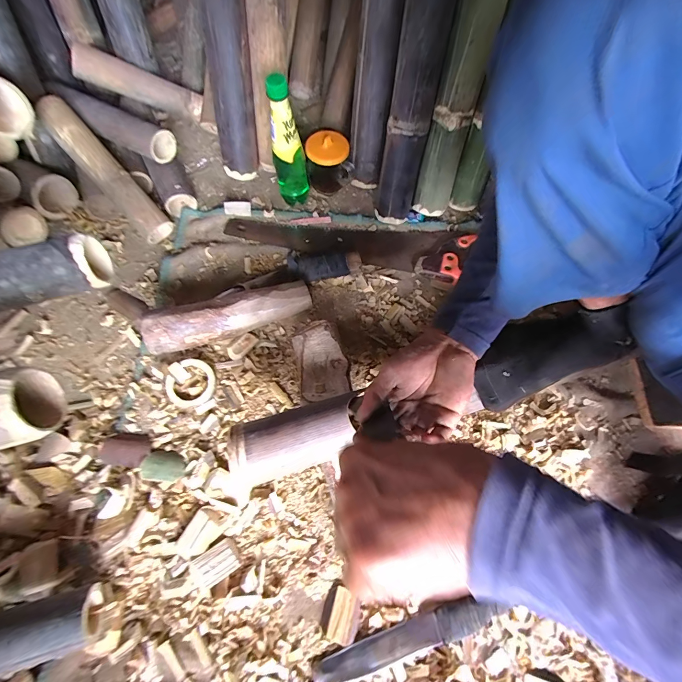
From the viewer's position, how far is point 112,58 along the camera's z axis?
0.60 metres

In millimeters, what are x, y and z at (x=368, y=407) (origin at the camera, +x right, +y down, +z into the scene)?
(30, 72, 366)

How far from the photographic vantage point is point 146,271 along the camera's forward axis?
0.60 meters

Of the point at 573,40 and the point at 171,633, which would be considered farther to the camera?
the point at 171,633

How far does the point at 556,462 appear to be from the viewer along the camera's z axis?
1.634ft

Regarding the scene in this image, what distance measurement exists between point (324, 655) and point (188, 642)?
162 millimetres

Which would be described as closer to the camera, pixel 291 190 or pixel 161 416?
pixel 161 416

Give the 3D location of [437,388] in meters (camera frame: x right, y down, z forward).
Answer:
(0.103, 0.050, 0.363)

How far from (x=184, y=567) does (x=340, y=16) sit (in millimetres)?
966

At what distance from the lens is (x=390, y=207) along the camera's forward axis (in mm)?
620

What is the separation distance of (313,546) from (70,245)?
46.1cm

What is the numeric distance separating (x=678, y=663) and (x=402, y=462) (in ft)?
0.45

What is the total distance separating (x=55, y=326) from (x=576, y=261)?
0.72 metres

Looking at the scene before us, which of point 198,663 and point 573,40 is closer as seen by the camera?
point 573,40

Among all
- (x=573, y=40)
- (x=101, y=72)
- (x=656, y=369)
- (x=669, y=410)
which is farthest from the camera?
(x=101, y=72)

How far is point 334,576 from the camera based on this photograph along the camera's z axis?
441 mm

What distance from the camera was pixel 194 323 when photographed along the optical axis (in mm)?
500

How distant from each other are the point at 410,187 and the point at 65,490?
2.325 feet

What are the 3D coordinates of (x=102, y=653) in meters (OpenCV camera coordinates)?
(-0.275, 0.360, 0.393)

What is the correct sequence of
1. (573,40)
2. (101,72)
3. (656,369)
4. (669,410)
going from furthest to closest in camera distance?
(101,72)
(669,410)
(656,369)
(573,40)

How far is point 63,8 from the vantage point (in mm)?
612

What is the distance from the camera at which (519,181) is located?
20.1 cm

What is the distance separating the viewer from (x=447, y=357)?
1.173 ft
